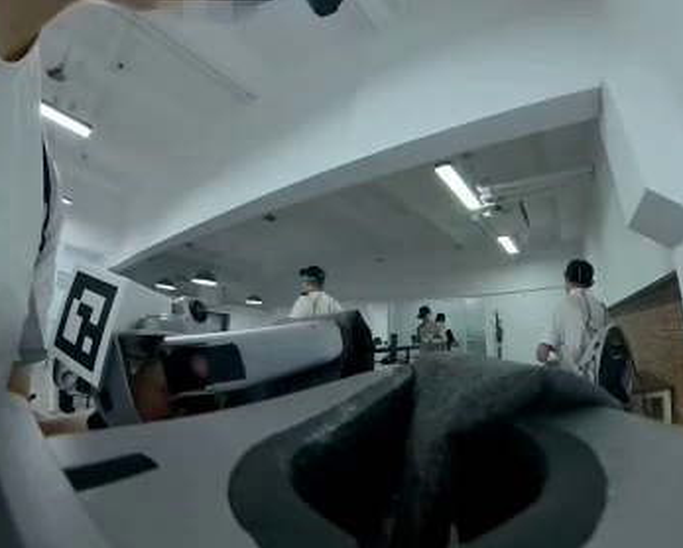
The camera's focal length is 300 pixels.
Q1. Please compare the spot at pixel (207, 34) and the spot at pixel (559, 178) and say which is nearer to the camera.
A1. The spot at pixel (207, 34)

Q2. Find the depth of the spot at pixel (526, 223).
A2. Roughly 4.12 metres

Q3. Depth ordering question: the spot at pixel (156, 81) in front of the spot at pixel (620, 34) relative to the camera? Answer yes or no.
A3. No

Q4. Has the spot at pixel (282, 6) got more than 1 metre of space between it and the camera? Answer yes or no.
A4. Yes

